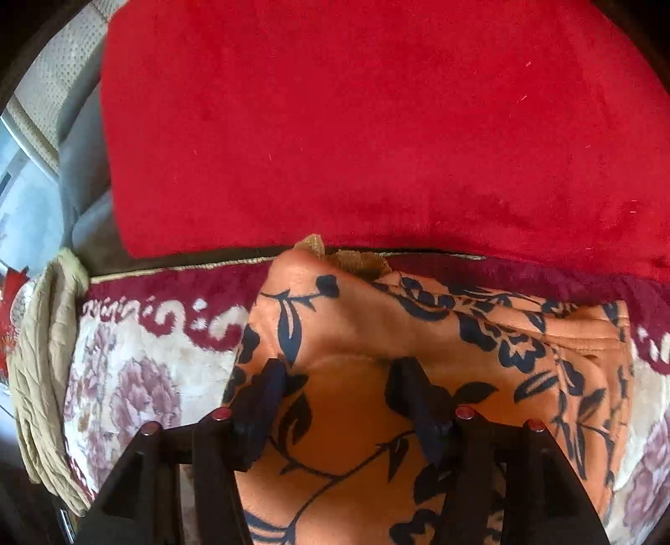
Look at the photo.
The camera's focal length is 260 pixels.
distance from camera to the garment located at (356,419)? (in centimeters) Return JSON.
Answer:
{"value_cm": 10.2}
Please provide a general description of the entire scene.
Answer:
A dark two-jawed gripper is positioned over an orange cloth with a dark leaf and flower pattern, which lies on a cream and maroon floral textile. A large, plain red cloth lies beyond it. Grey fabric and a beige quilted fabric are visible towards the left side.
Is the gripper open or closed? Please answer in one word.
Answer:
Open
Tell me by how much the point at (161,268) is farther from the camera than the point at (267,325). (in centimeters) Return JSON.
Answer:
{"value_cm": 16.2}
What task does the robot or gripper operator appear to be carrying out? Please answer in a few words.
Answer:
Handling or folding fabric items
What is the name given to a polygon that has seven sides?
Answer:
A heptagon
